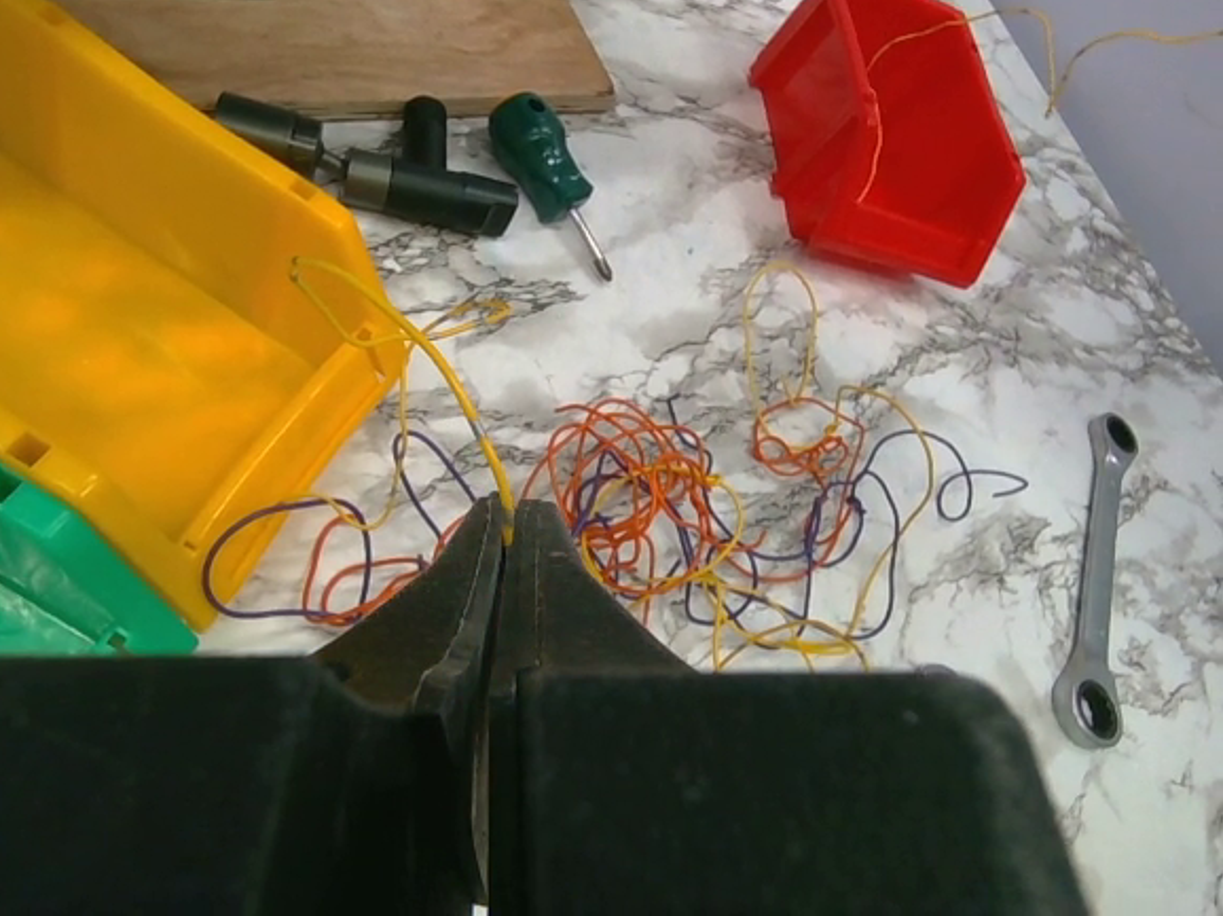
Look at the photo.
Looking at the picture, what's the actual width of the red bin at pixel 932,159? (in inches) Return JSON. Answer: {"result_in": 7}
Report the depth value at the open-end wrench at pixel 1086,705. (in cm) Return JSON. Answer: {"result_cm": 43}
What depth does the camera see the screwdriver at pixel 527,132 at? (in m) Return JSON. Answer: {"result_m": 0.38}
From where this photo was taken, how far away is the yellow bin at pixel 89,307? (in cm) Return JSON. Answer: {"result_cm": 29}
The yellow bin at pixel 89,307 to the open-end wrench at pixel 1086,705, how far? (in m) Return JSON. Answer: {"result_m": 0.50}
